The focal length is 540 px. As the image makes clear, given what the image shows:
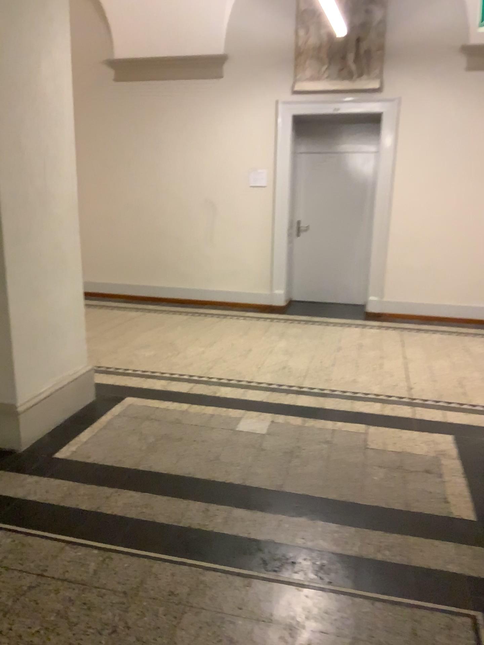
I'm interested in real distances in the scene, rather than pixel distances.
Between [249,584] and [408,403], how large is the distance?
2.13 m

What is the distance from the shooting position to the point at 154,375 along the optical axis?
430 centimetres

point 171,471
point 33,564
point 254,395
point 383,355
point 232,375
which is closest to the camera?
point 33,564

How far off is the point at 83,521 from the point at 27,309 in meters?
1.26

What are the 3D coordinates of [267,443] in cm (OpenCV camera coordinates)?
(16, 76, 320)

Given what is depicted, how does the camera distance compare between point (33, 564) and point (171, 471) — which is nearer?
point (33, 564)

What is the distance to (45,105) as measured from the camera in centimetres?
308

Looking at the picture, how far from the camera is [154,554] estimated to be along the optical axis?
7.23 feet

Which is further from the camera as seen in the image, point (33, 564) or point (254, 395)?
point (254, 395)

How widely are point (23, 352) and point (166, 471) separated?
1053 millimetres

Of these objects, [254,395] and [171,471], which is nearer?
[171,471]

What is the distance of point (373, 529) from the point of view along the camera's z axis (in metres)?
2.39

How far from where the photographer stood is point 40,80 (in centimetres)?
302

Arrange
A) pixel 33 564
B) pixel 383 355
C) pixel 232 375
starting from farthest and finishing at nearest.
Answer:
pixel 383 355 → pixel 232 375 → pixel 33 564

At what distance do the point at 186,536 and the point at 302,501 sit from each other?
0.60 metres

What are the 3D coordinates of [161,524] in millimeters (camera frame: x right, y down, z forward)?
(-355, 930, 2406)

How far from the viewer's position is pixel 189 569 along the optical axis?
2119 mm

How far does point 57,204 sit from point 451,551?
2794 mm

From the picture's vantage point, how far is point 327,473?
2846 millimetres

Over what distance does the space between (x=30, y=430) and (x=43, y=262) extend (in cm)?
99

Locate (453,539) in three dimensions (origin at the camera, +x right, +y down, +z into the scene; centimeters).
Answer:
(92, 96, 233)

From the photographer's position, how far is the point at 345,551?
7.36 feet

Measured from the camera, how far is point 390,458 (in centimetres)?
302
